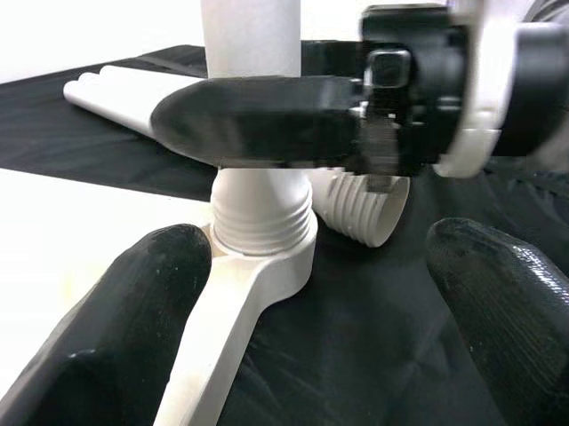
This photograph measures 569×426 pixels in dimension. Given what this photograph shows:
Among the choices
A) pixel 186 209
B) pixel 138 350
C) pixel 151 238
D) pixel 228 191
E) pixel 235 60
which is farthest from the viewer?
pixel 186 209

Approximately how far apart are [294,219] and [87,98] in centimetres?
30.5

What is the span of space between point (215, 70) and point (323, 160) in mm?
55

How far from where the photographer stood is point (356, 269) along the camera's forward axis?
0.21 meters

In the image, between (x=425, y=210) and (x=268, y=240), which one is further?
(x=425, y=210)

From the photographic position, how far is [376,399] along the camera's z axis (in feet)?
0.49

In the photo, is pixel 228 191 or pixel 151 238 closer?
pixel 151 238

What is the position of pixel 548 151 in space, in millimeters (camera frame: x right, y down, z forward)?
(81, -19, 111)

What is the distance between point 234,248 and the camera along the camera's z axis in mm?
176

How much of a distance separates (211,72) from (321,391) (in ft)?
0.44

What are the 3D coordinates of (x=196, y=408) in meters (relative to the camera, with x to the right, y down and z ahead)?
(-0.031, 0.066, 0.120)

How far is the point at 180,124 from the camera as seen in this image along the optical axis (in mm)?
100

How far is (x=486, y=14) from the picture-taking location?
0.316 feet

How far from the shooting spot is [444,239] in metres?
0.09

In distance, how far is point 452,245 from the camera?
8.6 centimetres

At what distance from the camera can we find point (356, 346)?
168mm

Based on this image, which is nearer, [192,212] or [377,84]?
[377,84]

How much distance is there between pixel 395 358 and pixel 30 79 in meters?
0.54

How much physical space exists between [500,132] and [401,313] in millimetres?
108

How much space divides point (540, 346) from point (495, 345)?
0.035 feet

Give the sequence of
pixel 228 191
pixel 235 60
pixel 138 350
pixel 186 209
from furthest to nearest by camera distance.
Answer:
pixel 186 209
pixel 228 191
pixel 235 60
pixel 138 350

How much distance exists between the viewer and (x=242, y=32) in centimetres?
11.4

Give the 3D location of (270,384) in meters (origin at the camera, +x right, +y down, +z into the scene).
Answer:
(-0.007, 0.073, 0.153)
